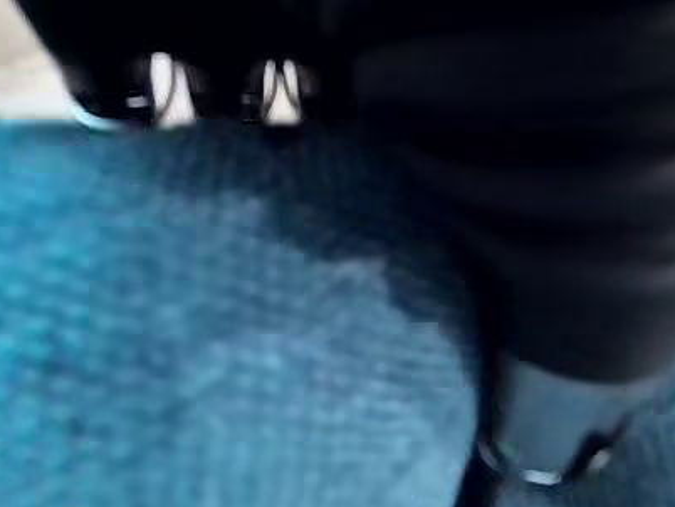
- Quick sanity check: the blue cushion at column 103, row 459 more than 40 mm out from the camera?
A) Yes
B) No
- A)
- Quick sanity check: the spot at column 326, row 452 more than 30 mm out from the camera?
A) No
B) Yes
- B)
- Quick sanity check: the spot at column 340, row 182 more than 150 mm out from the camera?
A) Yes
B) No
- B)
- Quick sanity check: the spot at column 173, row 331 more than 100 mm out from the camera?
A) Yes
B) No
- B)
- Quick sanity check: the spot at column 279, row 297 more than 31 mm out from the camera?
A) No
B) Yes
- B)
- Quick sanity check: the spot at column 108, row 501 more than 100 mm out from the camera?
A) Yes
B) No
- B)
